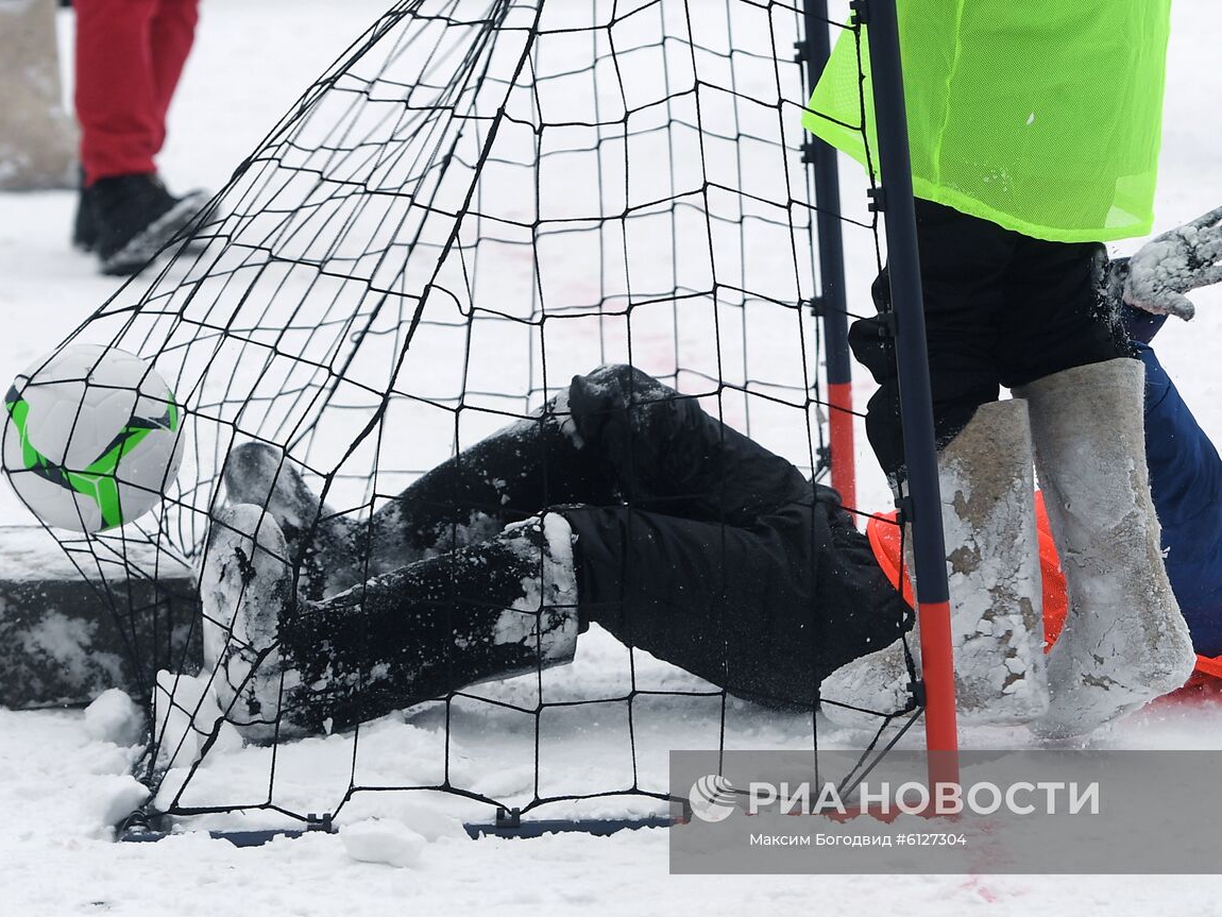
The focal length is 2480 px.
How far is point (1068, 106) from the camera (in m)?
2.594
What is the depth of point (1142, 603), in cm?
263.8
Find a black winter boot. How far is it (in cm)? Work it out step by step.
Location: (378, 626)
Opposite edges: (205, 647), (575, 603)
Size in pixels = sqrt((575 - 205)^2 + (647 - 603)^2) = 373 px
Actual size: about 41.0 cm
Depth = focal length * actual size / size in pixels = 2480 * 41.0 / 373 = 272.6 cm
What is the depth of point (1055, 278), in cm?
262.4
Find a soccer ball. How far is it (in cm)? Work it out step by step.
Location: (89, 438)
Opposite edges: (14, 490), (167, 384)
Size in pixels = sqrt((167 - 14)^2 + (490 - 384)^2) = 186 px
Actual size: about 21.8 cm
Depth = focal length * actual size / size in pixels = 2480 * 21.8 / 186 = 290.7 cm
